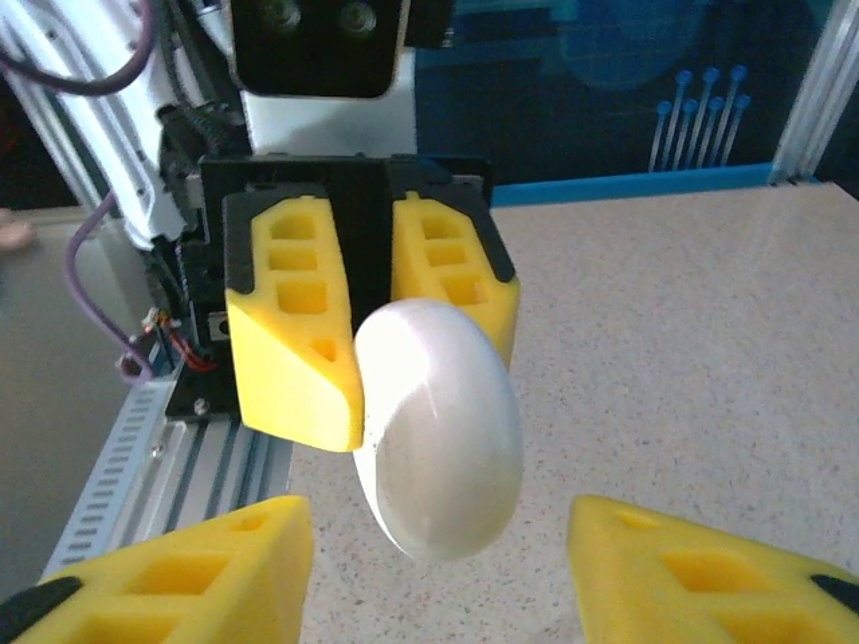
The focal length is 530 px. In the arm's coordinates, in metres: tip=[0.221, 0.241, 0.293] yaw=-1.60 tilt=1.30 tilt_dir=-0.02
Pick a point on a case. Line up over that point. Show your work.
Case: pixel (436, 430)
Spot straight below the gripper: (439, 522)
Offset right in the image ≈ 0.001 m
Offset up in the image ≈ 0.004 m
Image right, in the arm's axes = (cos(yaw), sin(yaw)) = (cos(-1.60), sin(-1.60)) = (-0.029, -1.000)
Image up, in the arm's axes = (-sin(yaw), cos(yaw)) = (1.000, -0.029)
Move = offset right × image right + offset up × image up = 0.001 × (-0.029, -1.000) + 0.004 × (1.000, -0.029) = (0.004, -0.001) m
Goal = tip + move = (0.221, 0.241) + (0.004, -0.001) = (0.225, 0.240) m
Length of the move = √(0.004² + (-0.001)²) = 0.004 m
Lined up already (within 0.02 m)? 0.004 < 0.02, so yes
